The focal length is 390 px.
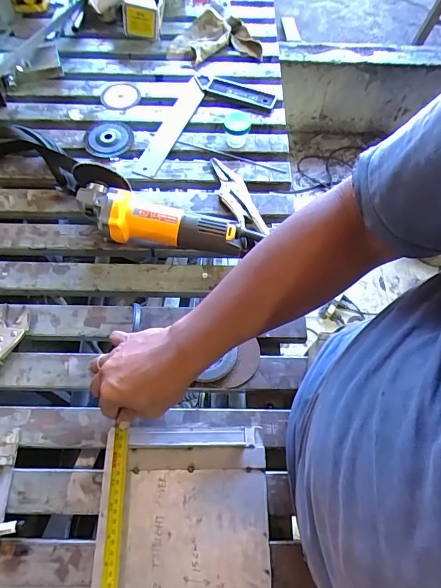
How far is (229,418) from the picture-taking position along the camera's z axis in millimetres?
526

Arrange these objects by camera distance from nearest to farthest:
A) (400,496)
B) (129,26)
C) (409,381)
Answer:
(400,496) → (409,381) → (129,26)

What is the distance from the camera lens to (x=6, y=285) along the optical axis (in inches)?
23.94

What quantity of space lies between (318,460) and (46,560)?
35.2cm

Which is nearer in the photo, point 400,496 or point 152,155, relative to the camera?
point 400,496

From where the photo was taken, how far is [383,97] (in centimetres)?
172.5

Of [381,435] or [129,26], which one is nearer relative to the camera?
[381,435]

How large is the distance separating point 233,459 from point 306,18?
6.943 feet

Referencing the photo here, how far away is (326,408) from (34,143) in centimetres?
61.3

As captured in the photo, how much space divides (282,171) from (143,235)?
294mm

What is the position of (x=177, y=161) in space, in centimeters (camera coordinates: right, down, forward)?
(-8.0, -24.8, 73.3)

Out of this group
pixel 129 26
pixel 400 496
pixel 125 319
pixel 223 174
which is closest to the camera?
pixel 400 496

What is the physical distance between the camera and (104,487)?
482mm

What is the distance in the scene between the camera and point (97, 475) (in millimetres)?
491

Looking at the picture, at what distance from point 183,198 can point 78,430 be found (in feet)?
1.355

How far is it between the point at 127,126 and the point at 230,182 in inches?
9.67

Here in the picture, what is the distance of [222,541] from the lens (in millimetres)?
458

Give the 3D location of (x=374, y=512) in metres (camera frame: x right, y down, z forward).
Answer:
(0.101, 0.144, 0.257)

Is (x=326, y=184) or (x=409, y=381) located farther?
(x=326, y=184)

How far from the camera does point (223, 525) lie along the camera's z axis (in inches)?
18.36

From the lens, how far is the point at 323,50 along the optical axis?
64.03 inches

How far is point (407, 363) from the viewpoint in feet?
0.946

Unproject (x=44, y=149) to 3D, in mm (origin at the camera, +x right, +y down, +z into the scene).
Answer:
(-292, -239, 650)
